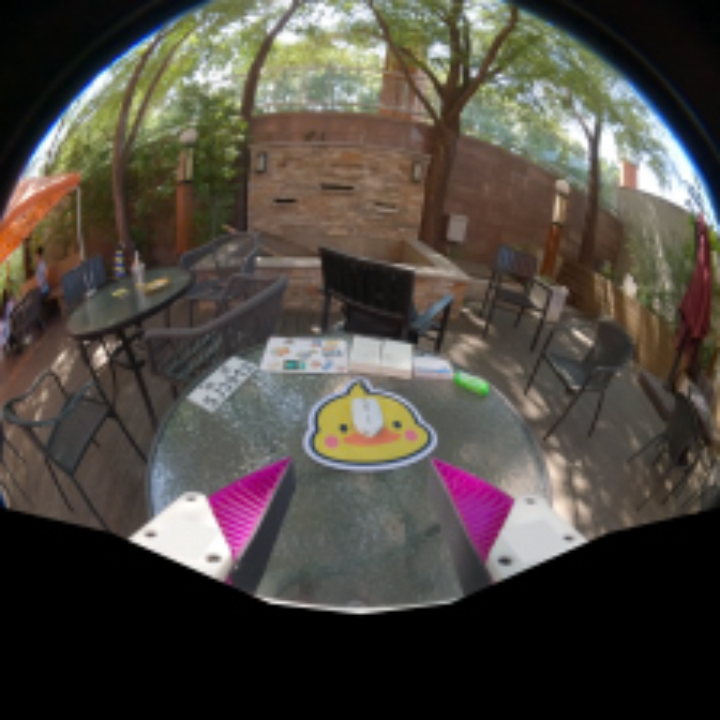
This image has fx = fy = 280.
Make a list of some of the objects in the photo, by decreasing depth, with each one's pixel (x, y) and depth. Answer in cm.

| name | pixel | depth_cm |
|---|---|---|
| black chair | [509, 287] | 347.9 |
| black chair | [210, 265] | 220.2 |
| black chair | [374, 297] | 118.8 |
| black chair | [178, 355] | 109.8 |
| sticker sheet | [284, 355] | 69.0 |
| open book | [371, 355] | 68.3 |
| green highlighter | [467, 380] | 65.2 |
| sticker sheet | [213, 390] | 54.9 |
| white computer mouse | [364, 413] | 53.4 |
| yellow duck mouse pad | [358, 429] | 50.2 |
| round glass table | [351, 538] | 34.1 |

